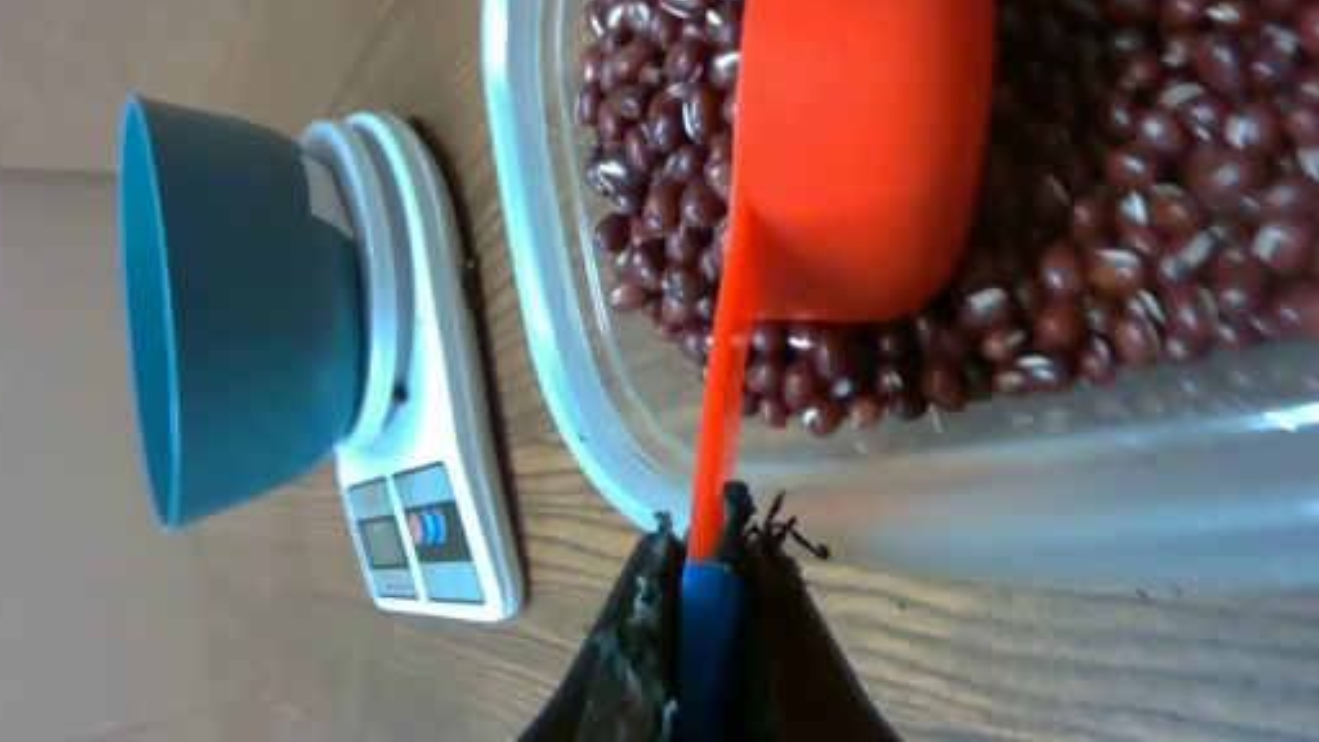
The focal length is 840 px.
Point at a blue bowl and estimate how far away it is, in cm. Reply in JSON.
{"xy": [238, 243], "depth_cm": 27.8}
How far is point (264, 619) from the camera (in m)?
0.701
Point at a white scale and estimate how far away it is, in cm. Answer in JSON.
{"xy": [421, 485], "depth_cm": 33.6}
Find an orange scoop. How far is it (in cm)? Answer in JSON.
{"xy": [866, 57], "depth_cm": 9.4}
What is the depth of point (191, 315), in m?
0.263
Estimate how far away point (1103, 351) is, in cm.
11.0
